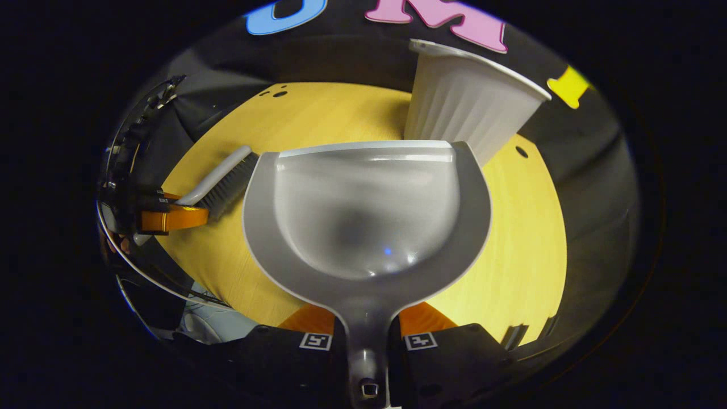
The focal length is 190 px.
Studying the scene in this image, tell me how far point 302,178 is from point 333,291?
117 millimetres

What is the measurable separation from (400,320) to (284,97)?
2.408 ft

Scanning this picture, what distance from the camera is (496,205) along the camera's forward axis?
11.45 inches

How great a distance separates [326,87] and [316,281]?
70.4 cm

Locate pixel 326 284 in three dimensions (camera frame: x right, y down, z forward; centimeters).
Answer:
(-2.8, 6.5, 12.4)

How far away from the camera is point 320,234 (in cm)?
15.0

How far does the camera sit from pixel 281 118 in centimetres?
41.2

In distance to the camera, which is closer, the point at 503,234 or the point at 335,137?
the point at 503,234

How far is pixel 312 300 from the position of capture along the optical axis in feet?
0.337

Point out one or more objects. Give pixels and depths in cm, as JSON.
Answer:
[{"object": "grey dustpan", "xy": [366, 213], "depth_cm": 15.3}, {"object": "white ribbed bin", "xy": [465, 110], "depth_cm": 18.0}]

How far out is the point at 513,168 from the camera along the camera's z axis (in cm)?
35.4

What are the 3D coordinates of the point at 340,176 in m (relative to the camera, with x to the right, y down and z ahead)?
(-0.022, -0.034, 0.161)

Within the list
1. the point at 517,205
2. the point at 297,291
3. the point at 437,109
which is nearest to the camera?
the point at 297,291

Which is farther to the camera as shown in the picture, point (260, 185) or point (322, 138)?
point (322, 138)

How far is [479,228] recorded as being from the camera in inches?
4.58

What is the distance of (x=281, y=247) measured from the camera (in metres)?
0.138

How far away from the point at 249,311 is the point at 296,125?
0.464 metres

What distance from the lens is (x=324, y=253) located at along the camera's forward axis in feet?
0.475
